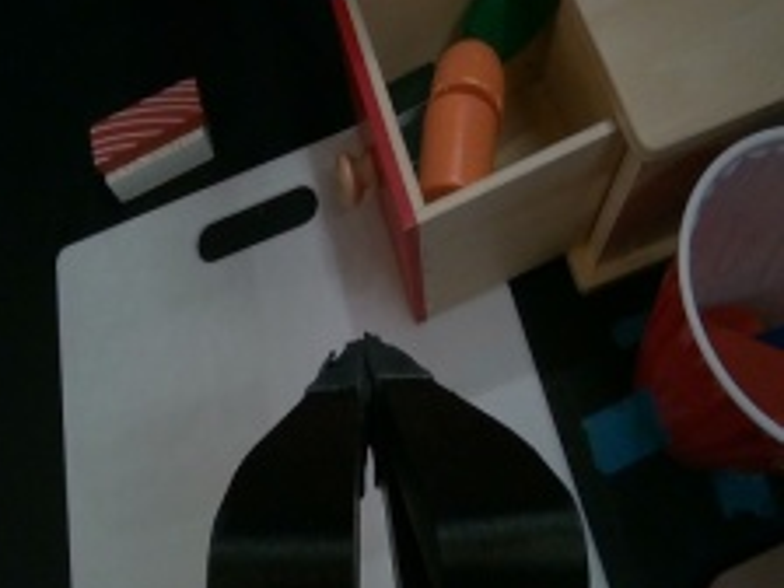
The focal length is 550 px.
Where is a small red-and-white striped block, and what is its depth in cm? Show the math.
Location: (145, 131)
Opposite edges: (98, 169), (204, 116)
Apparent size = √((204 − 98)² + (169 − 116)²) = 119 px
Physical size ≈ 7.5 cm
Depth = focal length × physical size ÷ apparent size = 550 × 7.5 ÷ 119 = 34.7 cm
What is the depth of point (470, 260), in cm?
28.4
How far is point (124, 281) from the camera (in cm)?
36.0
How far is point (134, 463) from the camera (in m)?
0.318
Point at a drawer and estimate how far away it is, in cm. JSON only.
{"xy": [505, 225], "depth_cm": 27.1}
